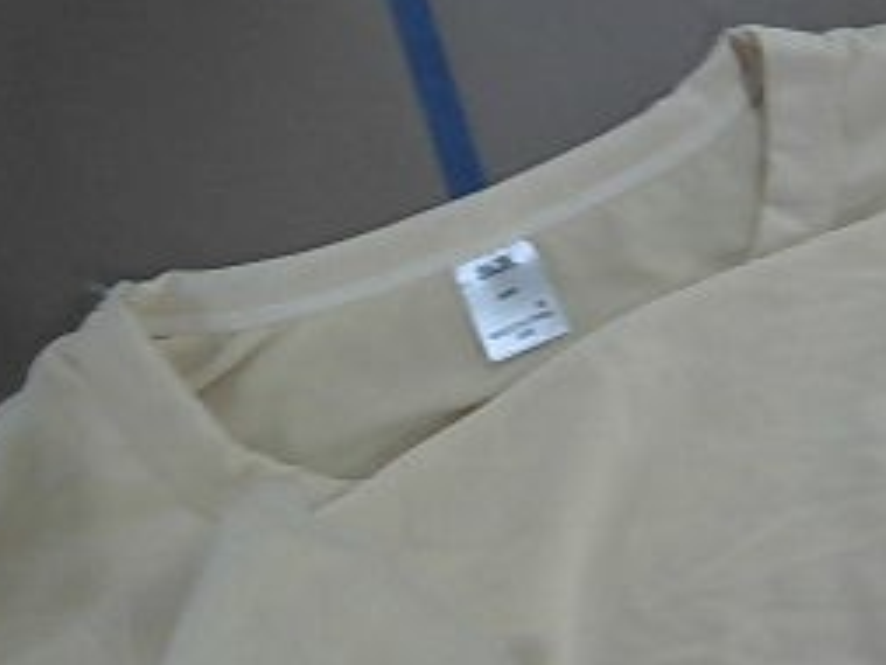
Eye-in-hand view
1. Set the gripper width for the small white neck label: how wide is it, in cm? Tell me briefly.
Best guess: 2.1 centimetres.
